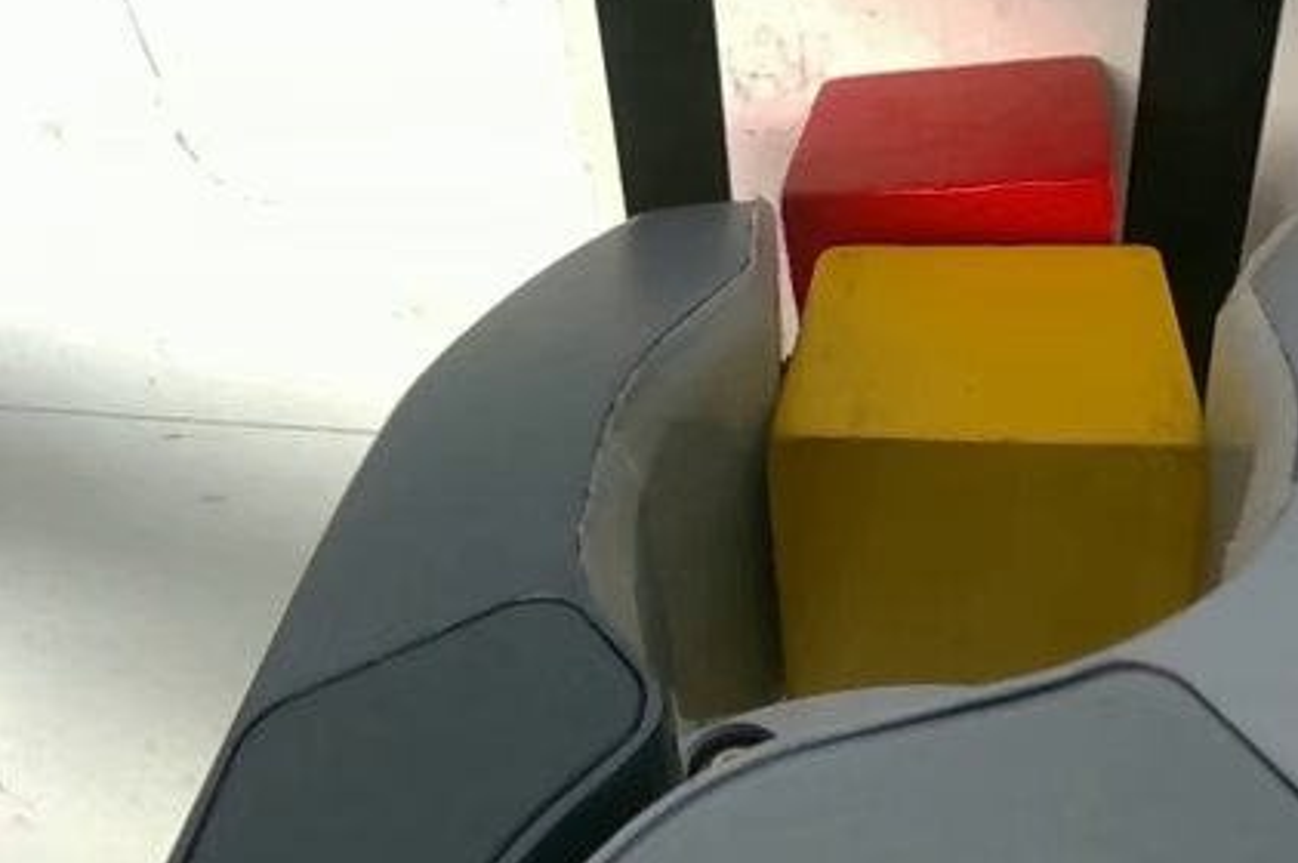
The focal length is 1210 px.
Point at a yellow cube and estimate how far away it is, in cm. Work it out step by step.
Pixel: (988, 429)
Opposite edges: (772, 475), (1199, 443)
Span in the image = sqrt((1199 - 772)**2 + (475 - 443)**2) = 428 px
Actual span ~ 3.8 cm
Depth = focal length * actual span / span in the image = 1210 * 3.8 / 428 = 10.7 cm
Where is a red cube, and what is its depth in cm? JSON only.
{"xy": [948, 155], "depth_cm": 14.8}
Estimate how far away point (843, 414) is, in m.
0.113
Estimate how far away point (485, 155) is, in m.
0.197
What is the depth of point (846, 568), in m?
0.116
